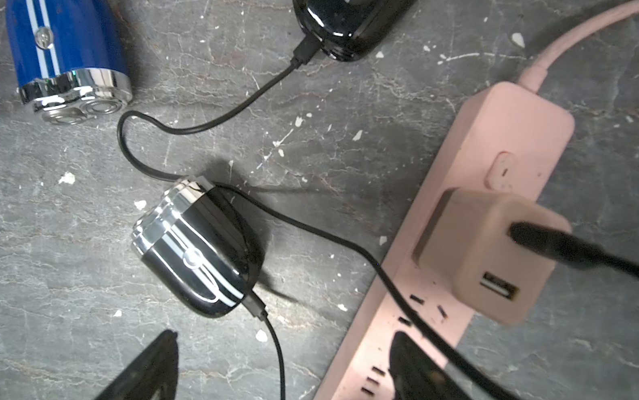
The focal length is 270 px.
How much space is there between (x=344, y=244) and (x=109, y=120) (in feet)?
0.544

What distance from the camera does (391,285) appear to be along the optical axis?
15.2 centimetres

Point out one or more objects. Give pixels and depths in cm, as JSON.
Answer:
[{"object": "pink power strip", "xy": [502, 146], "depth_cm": 14.7}, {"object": "black electric shaver", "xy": [199, 255], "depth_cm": 13.7}, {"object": "beige adapter", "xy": [488, 255], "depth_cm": 10.2}]

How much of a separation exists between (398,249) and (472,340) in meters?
0.079

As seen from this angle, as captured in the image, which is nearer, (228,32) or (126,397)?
(126,397)

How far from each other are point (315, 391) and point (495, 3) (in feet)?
0.808

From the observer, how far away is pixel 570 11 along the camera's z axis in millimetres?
168

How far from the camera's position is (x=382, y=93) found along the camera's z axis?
16.5 centimetres

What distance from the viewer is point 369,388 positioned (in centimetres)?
15.7

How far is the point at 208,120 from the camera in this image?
161 mm

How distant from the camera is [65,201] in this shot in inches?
6.31

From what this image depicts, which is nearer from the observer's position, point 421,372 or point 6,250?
point 421,372

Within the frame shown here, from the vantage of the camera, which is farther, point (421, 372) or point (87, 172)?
point (87, 172)

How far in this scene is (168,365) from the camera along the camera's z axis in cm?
7.8

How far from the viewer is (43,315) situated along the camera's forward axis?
0.168 metres

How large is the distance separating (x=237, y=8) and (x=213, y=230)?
12.4 centimetres

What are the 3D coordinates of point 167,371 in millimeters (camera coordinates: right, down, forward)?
(-45, 47, 77)

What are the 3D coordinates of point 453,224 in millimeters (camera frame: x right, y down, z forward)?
(55, 9, 121)
